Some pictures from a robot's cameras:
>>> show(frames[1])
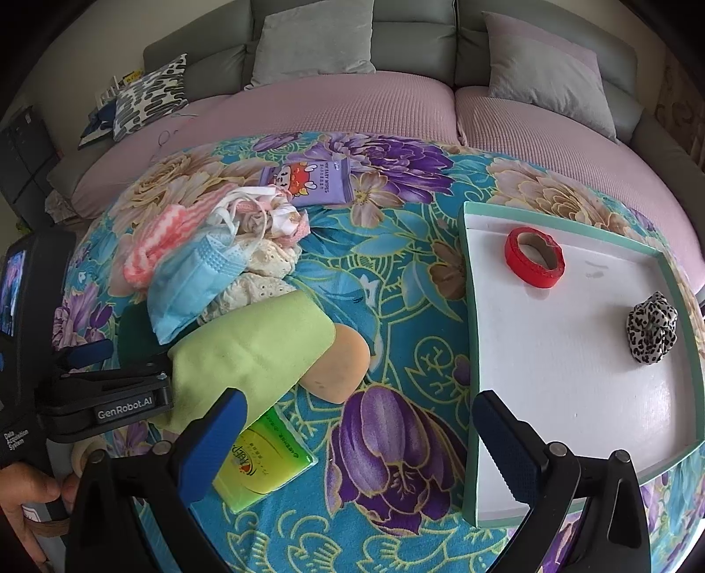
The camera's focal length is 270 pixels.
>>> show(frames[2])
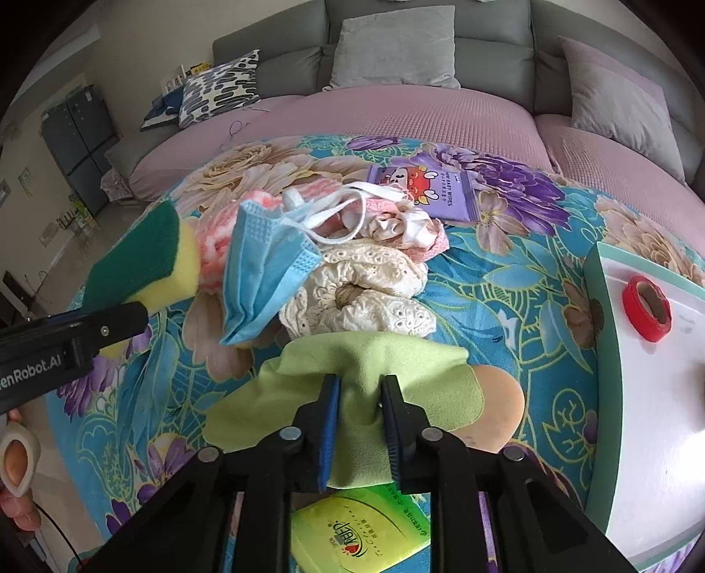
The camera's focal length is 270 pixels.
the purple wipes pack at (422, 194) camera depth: 21.3 centimetres
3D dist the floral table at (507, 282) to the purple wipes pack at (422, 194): 10.4 centimetres
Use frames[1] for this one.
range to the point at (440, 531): 11.7 centimetres
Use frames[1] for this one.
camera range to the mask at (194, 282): 13.6 centimetres
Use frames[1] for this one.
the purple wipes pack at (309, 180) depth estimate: 24.5 centimetres
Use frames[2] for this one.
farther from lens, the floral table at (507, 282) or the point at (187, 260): the floral table at (507, 282)
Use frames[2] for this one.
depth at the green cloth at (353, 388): 11.3 centimetres
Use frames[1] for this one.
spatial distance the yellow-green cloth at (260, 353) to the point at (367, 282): 9.4 centimetres
